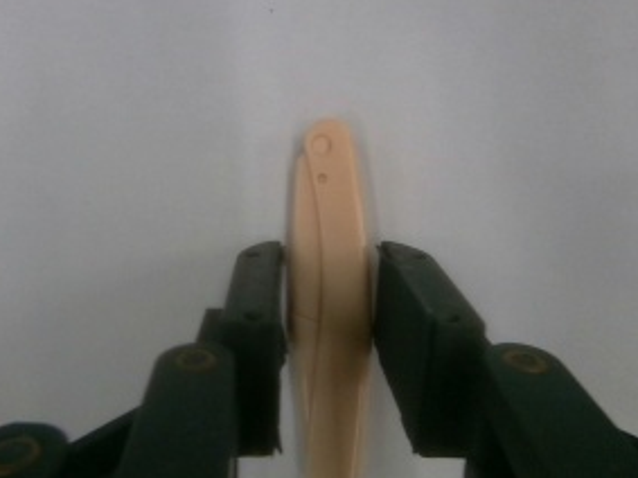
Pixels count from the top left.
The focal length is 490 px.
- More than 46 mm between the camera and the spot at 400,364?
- yes
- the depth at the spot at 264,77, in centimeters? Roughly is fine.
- approximately 11 cm
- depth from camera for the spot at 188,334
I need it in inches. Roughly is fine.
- approximately 4 in
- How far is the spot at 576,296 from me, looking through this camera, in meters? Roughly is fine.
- approximately 0.12 m
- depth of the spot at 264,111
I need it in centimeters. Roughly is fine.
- approximately 11 cm
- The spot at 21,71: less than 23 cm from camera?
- yes
